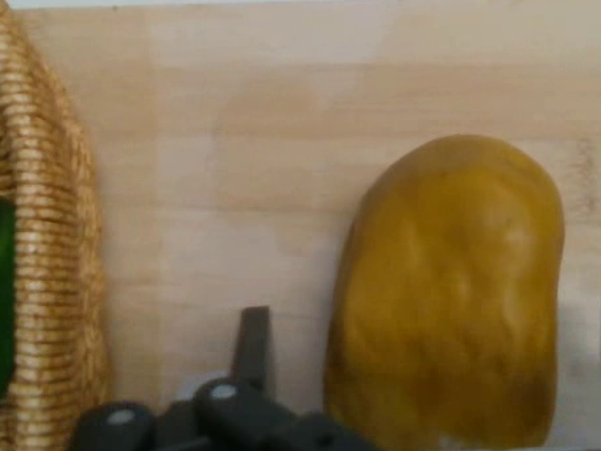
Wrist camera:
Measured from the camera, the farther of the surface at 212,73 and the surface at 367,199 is the surface at 212,73.
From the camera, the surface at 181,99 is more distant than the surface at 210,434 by 14.9 cm.
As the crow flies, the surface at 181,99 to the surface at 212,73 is 1.4 cm.
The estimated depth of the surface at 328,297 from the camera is 25.6 cm.
